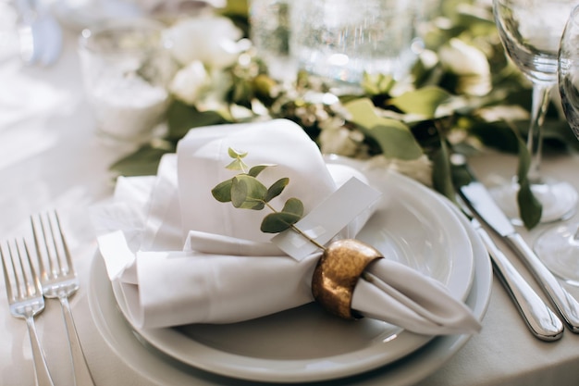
Operator: I'd like to know the width of the white folded napkin. Report lengths in centimetres.
Robot: 13
Operator: How far are the white charger plate near (324, 333) and the silver cutlery near (520, 288) from each other? Report lengths in centimetres.
Robot: 15
